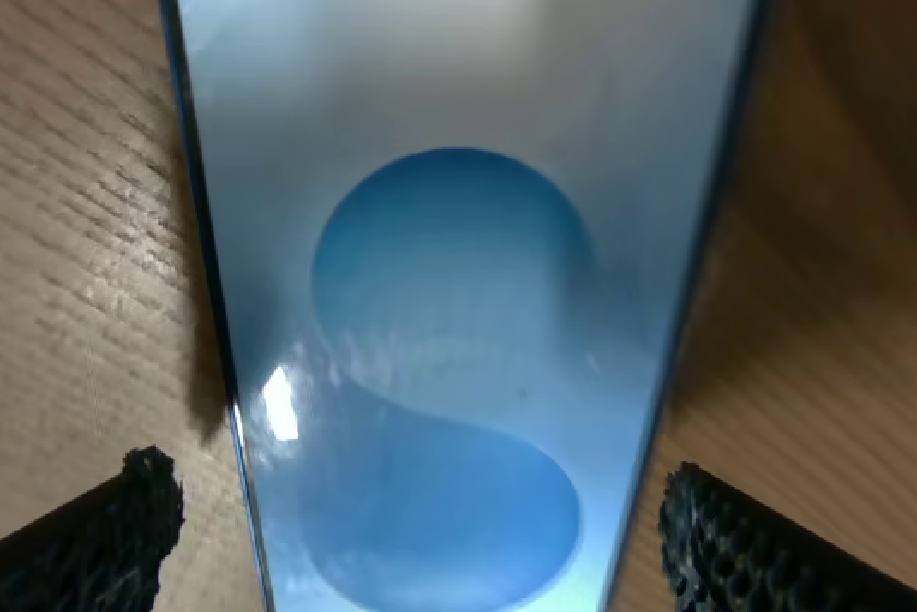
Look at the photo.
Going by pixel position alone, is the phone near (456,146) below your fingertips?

No

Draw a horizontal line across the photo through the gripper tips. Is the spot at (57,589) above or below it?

Below

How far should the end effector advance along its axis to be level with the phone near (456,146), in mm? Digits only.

15

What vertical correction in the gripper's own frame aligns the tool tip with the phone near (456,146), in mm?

up 57

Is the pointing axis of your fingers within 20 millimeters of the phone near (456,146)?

No

